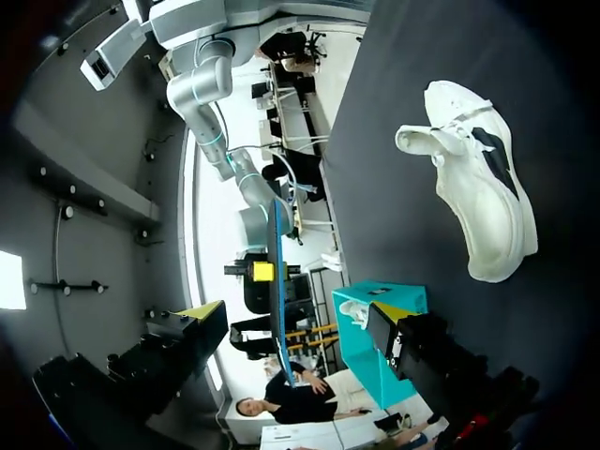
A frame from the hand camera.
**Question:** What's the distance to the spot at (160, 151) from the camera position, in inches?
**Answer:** It's roughly 120.8 inches from the lens.

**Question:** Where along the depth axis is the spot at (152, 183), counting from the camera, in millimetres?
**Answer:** Its depth is about 2917 millimetres.

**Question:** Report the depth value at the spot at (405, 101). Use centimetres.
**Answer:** 31.0 centimetres from the camera.

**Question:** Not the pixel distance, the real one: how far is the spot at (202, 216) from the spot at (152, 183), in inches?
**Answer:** roughly 49.0 inches

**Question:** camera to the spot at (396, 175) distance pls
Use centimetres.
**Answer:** 42.8 centimetres or so.

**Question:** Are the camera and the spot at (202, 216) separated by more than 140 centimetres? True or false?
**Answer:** True

